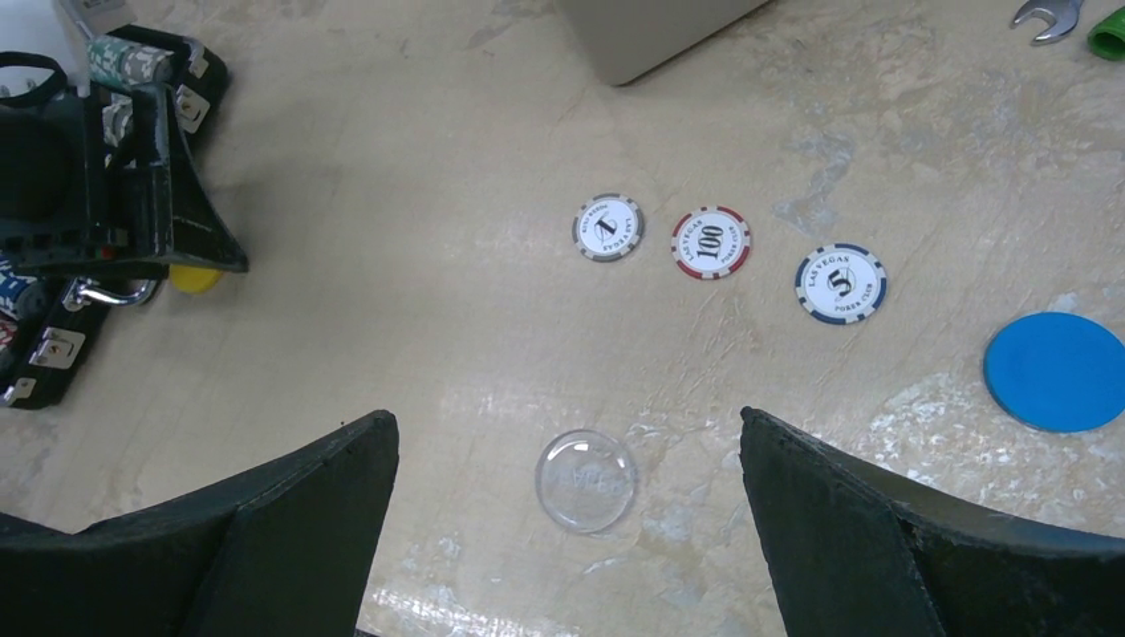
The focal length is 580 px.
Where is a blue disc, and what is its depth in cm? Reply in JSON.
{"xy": [1056, 354], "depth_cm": 23.7}
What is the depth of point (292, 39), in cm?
44.6
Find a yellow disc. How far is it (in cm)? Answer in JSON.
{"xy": [193, 284], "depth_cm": 40.3}
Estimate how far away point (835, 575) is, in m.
0.094
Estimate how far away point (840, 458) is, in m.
0.105
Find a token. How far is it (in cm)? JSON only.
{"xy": [841, 275], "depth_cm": 27.4}
